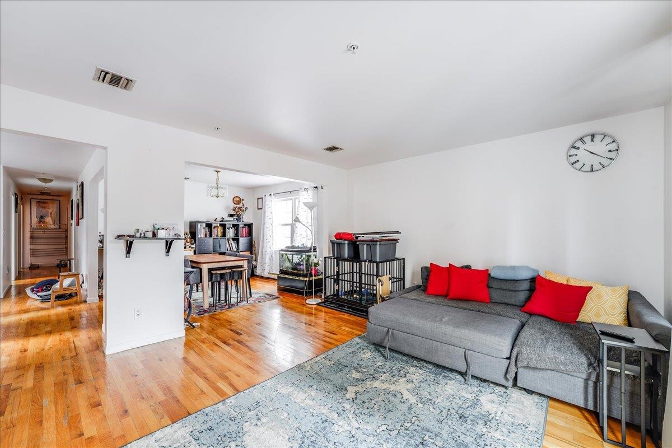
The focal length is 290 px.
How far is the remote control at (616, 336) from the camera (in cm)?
174.8
